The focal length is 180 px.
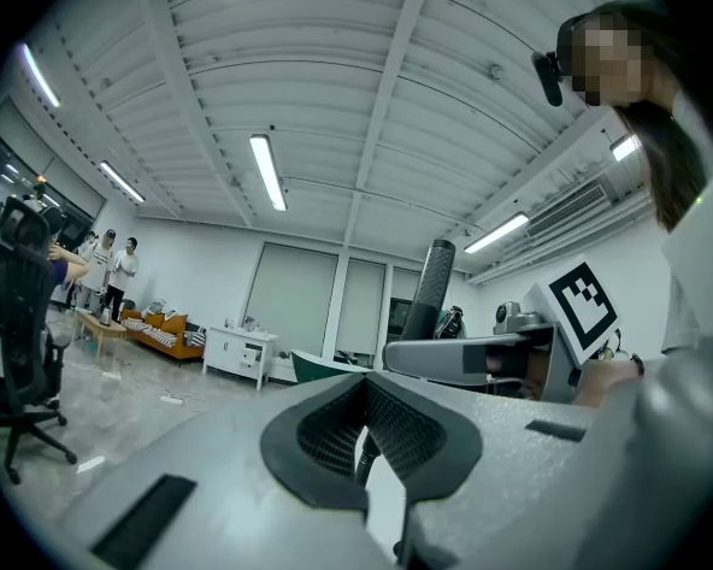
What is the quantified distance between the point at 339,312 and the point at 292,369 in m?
1.302

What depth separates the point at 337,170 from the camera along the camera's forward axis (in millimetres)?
2037

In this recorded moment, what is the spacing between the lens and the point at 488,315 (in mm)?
3523

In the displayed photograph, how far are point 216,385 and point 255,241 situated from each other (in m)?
2.676

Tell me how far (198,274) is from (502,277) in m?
6.319

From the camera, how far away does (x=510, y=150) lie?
125.0 cm

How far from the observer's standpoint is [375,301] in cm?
360.6

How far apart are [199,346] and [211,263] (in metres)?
1.638

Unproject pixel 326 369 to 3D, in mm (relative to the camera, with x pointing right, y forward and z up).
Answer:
(-405, 2349, -1154)

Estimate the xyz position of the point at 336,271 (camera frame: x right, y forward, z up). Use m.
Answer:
(-0.387, 3.511, 0.258)

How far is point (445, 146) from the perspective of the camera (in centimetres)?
147.4

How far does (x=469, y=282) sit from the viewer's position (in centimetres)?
379.0

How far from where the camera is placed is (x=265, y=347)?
8.214ft

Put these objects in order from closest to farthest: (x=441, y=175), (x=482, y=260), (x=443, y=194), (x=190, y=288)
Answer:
(x=441, y=175) < (x=443, y=194) < (x=190, y=288) < (x=482, y=260)

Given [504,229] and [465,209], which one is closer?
[504,229]

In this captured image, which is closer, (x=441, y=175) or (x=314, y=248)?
(x=441, y=175)

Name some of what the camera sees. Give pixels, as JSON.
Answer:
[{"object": "dark column", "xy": [431, 289]}]

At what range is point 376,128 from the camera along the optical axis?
4.271 ft
